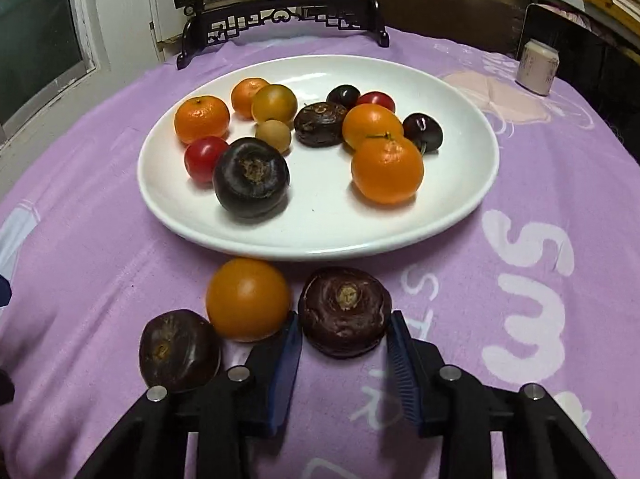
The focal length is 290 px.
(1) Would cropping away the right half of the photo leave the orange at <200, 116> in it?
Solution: yes
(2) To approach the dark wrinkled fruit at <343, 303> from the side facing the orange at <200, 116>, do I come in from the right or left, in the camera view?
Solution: left
